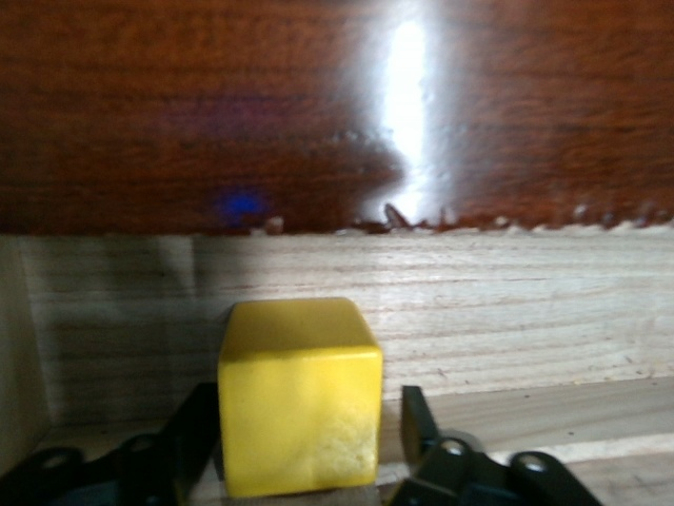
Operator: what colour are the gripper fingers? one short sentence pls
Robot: The gripper fingers are black.
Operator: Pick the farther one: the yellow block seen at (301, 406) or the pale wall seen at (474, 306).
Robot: the pale wall
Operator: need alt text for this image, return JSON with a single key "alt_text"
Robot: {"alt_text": "A yellow block between two gripper fingers inside a pale wooden compartment, below a glossy reddish-brown wood panel with a chipped edge."}
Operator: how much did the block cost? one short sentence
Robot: I can't tell the block's price from a photo.
